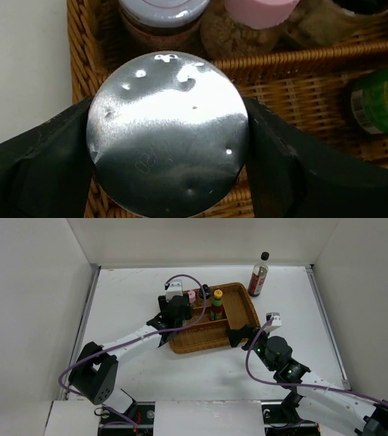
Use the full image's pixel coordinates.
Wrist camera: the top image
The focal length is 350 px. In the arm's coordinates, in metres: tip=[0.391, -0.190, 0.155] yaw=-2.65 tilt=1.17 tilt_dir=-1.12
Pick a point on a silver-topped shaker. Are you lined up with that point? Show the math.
Silver-topped shaker: pixel (167, 133)
Where the gripper would land if lowered vertically: (169, 105)
Offset right in the picture ≈ -0.002 m
Offset up in the picture ≈ -0.015 m
Picture right, in the arm's axes = (cos(yaw), sin(yaw)) = (cos(-2.65), sin(-2.65)) = (-0.882, -0.472)
Picture up, in the arm's axes = (-sin(yaw), cos(yaw)) = (0.472, -0.882)
Move = offset right * picture right + offset up * picture up = -0.002 * (-0.882, -0.472) + (-0.015) * (0.472, -0.882) = (-0.005, 0.014) m
Goal = tip + move = (0.391, -0.190) + (-0.005, 0.014) = (0.386, -0.176) m
Length of the move = sqrt((-0.005)^2 + 0.014^2) = 0.015 m
Lined up (within 0.02 m)? 0.015 < 0.02, so yes
